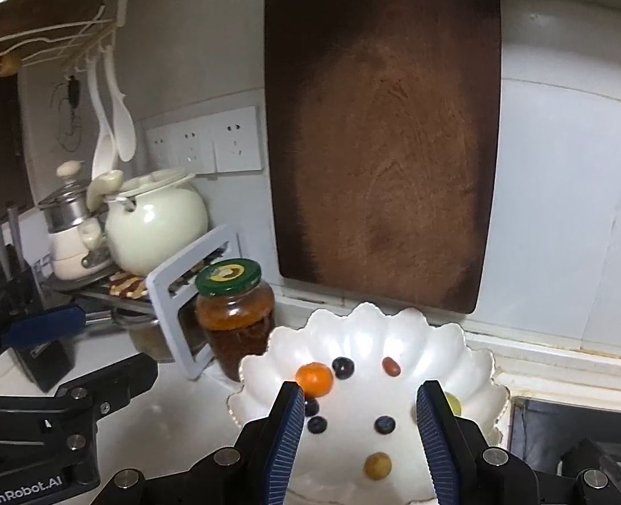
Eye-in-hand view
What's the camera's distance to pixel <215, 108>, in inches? 18.7
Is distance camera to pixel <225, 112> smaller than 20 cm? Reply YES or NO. NO.
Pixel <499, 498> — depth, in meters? 0.051
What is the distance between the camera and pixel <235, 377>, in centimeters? 43.7
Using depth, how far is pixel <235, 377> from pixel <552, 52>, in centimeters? 53.5
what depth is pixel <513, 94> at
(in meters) 0.288
